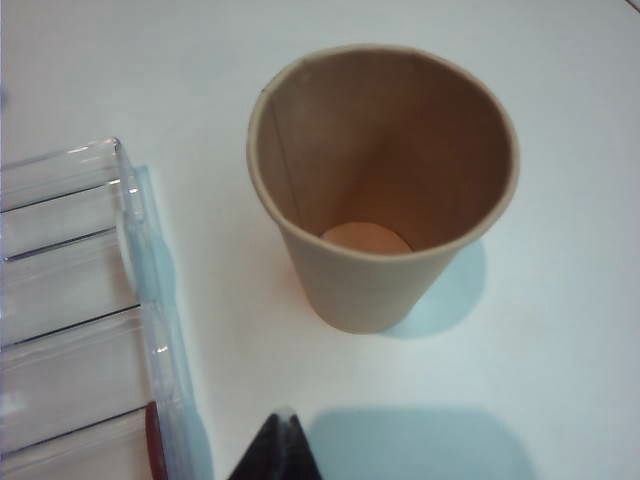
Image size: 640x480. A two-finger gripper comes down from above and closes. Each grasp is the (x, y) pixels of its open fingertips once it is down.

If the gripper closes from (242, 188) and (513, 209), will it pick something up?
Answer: Yes

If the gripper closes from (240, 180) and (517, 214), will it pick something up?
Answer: Yes

